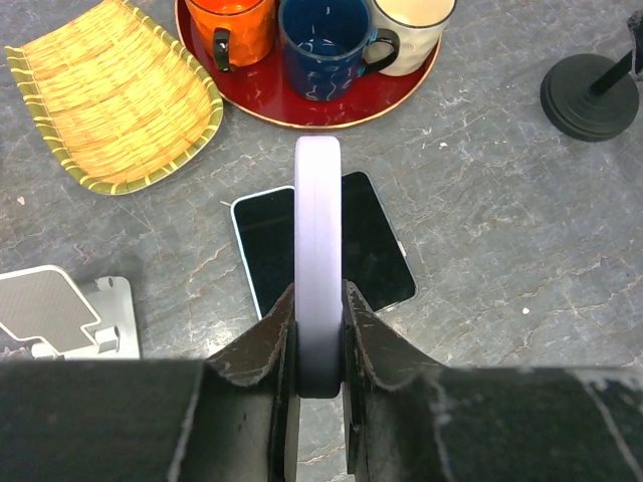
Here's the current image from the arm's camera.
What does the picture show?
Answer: It shows a gripper with a pale lavender object over a grey surface that has mugs, a woven basket and a few other items on it.
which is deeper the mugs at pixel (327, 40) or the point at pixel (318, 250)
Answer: The mugs.
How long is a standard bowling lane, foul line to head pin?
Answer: 60 feet, about 18.3 metres
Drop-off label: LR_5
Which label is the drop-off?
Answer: The drop-off label is LR_5.
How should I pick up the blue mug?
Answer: Grip it by its handle or around its body and keep it upright so it doesn't knock its neighbours.
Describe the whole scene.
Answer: A gripper holds a long pale lavender object above a grey, stone-look surface, with a flat black rectangular item beneath it. Orange, blue and cream mugs sit on a round red tray at the top, next to a yellow woven basket. A grey and white object lies on the left, and a black round base stands on the right.
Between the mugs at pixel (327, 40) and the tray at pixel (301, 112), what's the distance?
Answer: 82 millimetres.
